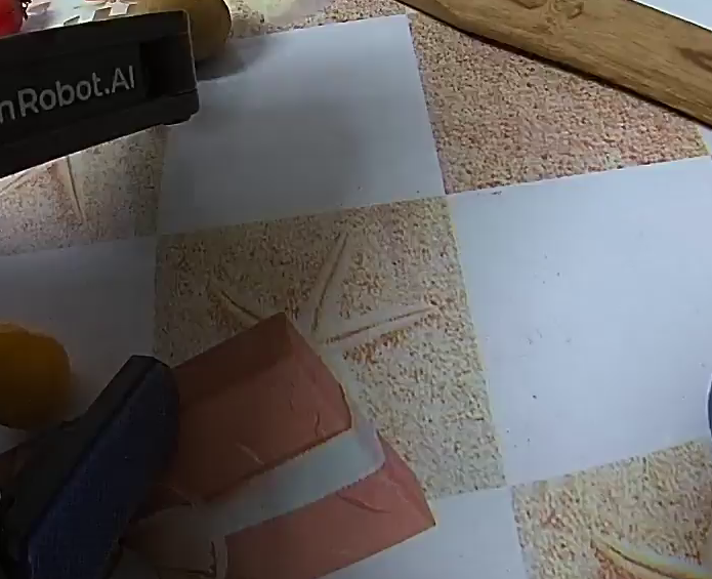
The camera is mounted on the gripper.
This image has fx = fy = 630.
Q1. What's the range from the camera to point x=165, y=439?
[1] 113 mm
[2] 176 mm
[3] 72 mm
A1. [1] 113 mm

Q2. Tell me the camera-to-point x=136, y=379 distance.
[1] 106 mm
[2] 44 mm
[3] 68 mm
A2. [1] 106 mm

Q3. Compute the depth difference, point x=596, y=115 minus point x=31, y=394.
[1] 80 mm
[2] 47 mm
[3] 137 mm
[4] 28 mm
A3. [4] 28 mm

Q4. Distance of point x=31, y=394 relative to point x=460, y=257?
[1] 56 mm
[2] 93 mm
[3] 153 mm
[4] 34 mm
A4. [2] 93 mm

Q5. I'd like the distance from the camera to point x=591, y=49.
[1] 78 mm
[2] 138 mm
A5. [2] 138 mm

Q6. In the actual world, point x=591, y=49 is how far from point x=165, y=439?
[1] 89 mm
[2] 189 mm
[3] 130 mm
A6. [3] 130 mm

